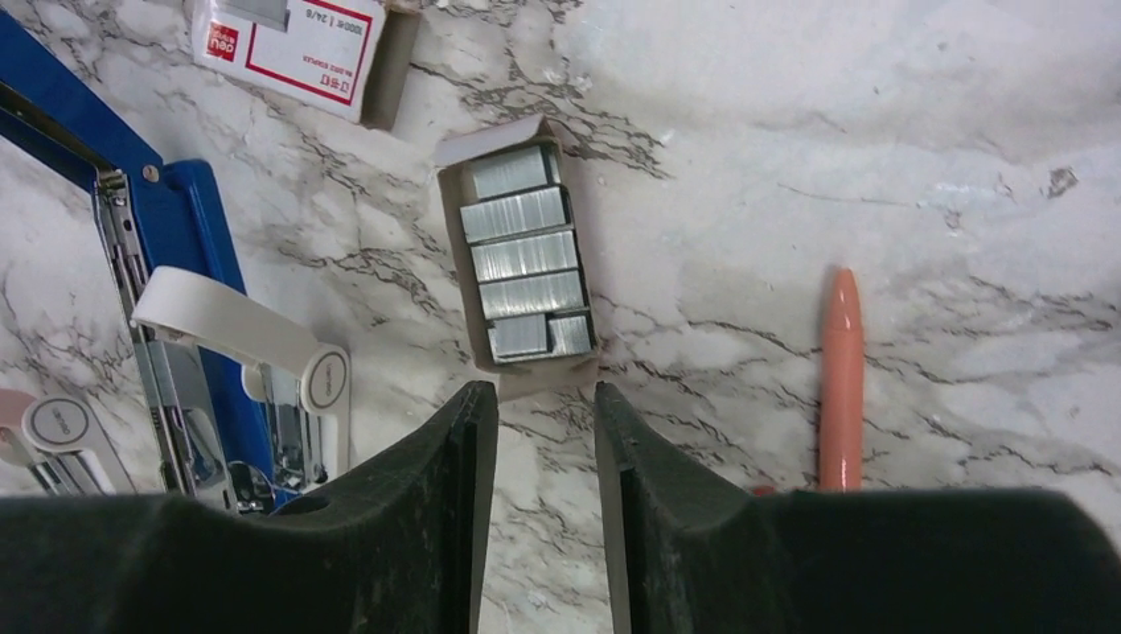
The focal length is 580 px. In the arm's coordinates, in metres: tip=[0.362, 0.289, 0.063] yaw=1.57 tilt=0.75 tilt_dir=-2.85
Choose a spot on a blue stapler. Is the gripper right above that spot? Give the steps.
Blue stapler: at (243, 458)
Spot straight below the gripper: (579, 359)
Offset right in the picture ≈ -0.137 m
Offset up in the picture ≈ -0.048 m
Picture right, in the arm's axes = (cos(yaw), sin(yaw)) = (cos(1.57), sin(1.57)) = (0.001, 1.000)
Picture up, in the arm's axes = (-sin(yaw), cos(yaw)) = (-1.000, 0.001)
Move = offset right · picture right + offset up · picture up = -0.137 · (0.001, 1.000) + (-0.048) · (-1.000, 0.001) = (0.048, -0.137) m
New position = tip + move = (0.362, 0.289) + (0.048, -0.137) = (0.410, 0.152) m
Distance to move = √(0.048² + (-0.137)²) = 0.145 m
Lined up (within 0.02 m)? 0.145 ≥ 0.02, so no
